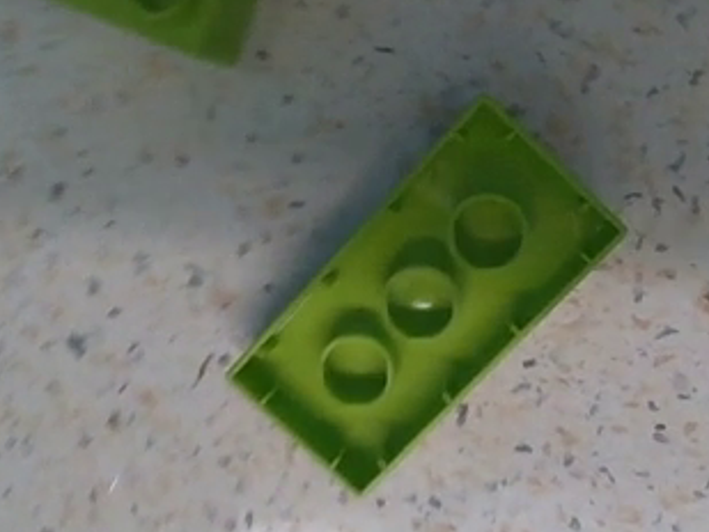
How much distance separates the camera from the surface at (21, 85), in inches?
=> 6.5 in
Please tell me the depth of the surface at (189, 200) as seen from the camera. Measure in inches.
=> 6.4 in
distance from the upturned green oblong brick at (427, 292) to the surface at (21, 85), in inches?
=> 3.2 in
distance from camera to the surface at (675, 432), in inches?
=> 6.1 in
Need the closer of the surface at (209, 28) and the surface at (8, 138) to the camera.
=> the surface at (209, 28)
